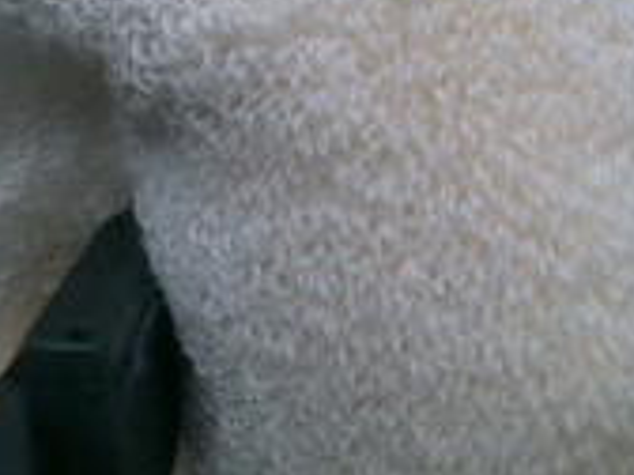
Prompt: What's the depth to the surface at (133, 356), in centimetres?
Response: Somewhere near 6.6 cm.

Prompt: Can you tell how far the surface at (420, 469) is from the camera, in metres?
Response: 0.058 m or so.

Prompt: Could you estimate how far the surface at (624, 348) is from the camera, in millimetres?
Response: 57 mm from the camera.

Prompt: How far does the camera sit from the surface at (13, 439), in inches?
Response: Somewhere near 2.4 in.

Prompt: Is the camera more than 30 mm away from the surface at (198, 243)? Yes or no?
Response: yes

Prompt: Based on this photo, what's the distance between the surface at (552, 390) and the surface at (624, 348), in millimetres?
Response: Looks like 6 mm.

